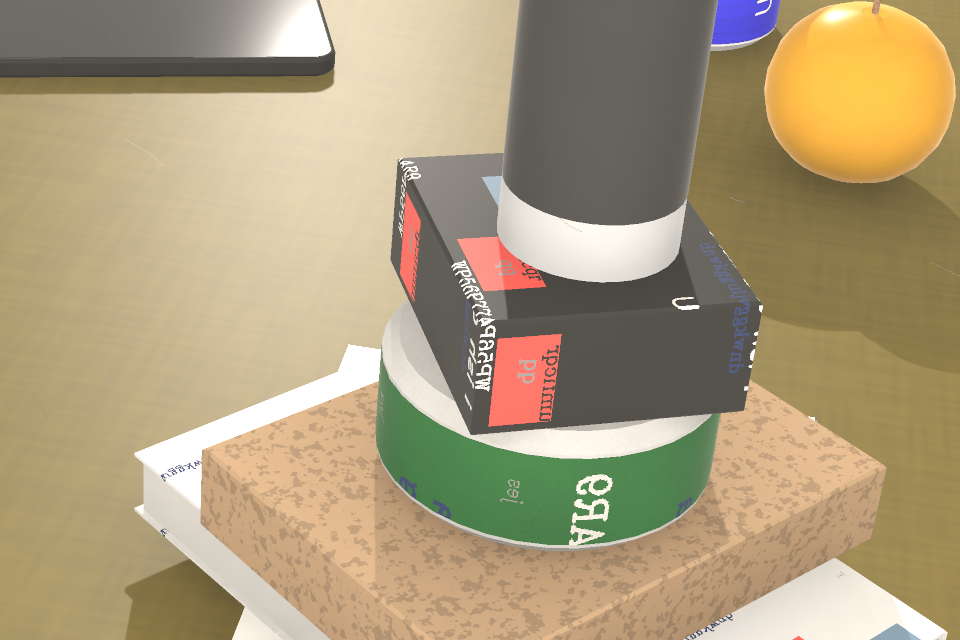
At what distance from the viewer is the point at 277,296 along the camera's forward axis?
0.699 m

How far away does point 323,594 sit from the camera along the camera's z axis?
50.7 centimetres

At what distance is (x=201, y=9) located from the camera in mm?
867

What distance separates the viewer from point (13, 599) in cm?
55.9

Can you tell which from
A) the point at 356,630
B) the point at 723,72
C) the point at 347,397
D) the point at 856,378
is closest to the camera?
the point at 356,630

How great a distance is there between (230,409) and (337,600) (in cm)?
15.0

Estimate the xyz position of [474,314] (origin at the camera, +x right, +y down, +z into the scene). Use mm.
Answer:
(-1, -1, 473)

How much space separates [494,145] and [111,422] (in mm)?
229

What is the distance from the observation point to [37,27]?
0.839 metres

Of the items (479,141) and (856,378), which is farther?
(479,141)

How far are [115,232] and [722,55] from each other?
11.50 inches

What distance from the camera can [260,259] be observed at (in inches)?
28.27

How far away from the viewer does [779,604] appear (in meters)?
0.538

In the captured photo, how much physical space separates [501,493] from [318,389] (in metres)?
0.119

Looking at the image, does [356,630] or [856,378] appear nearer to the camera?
[356,630]

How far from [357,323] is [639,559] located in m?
0.204

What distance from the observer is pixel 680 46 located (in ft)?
1.512

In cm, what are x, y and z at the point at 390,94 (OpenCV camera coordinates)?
(-3.5, -8.8, 83.4)

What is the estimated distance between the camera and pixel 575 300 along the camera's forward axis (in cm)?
48.0

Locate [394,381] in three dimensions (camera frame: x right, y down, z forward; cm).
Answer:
(-2.0, 1.5, 50.9)

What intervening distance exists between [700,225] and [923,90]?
27.9cm

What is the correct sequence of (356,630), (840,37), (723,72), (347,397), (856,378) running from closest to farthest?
(356,630) < (347,397) < (856,378) < (840,37) < (723,72)

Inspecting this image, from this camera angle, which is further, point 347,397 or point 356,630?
point 347,397
